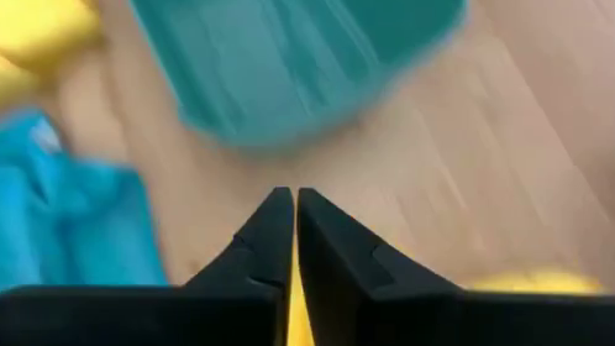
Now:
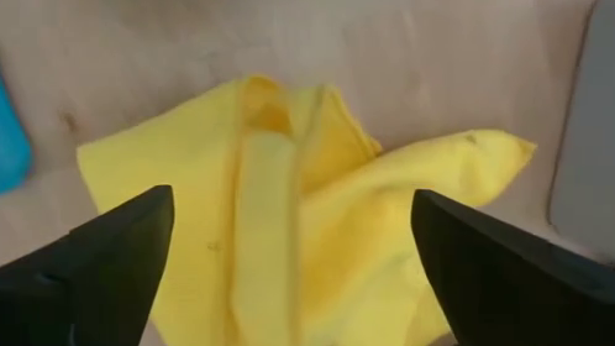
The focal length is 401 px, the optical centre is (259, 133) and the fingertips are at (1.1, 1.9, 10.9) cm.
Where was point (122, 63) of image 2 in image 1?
[231, 224]
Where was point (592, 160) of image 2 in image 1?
out of view
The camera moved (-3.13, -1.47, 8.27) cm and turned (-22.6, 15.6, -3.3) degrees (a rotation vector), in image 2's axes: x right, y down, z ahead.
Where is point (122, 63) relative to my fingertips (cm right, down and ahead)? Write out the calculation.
Match in image 1: (231, 224)
Lens distortion: small
Corrected for the turn = (231, 224) rotated by (22.6, -15.6, 3.3) degrees = (115, 58)
Disparity in x = 115 - 122 = -7 px, too small to triangulate
Depth ≈ 21.1 cm
Right of the camera = (x - centre x) * depth / focal length = (122 - 259) * 21.1 / 401 = -7.2 cm
Down from the camera = (y - centre y) * depth / focal length = (63 - 133) * 21.1 / 401 = -3.7 cm
Offset = (right, down, depth) - fingertips = (-7.2, -3.7, 21.1) - (1.1, 1.9, 10.9) = (-8.3, -5.6, 10.2) cm
Between the fingers? no
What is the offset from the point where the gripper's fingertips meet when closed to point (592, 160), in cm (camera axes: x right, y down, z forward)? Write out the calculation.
Match in image 1: out of view, so can't triangulate
Depth ≈ 26.1 cm
Right of the camera ≈ 22.0 cm
Down from the camera ≈ 1.8 cm
Offset = (right, down, depth) - fingertips = (22.0, 1.8, 26.1) - (1.1, 1.9, 10.9) = (20.9, -0.1, 15.2) cm
Between the fingers? no
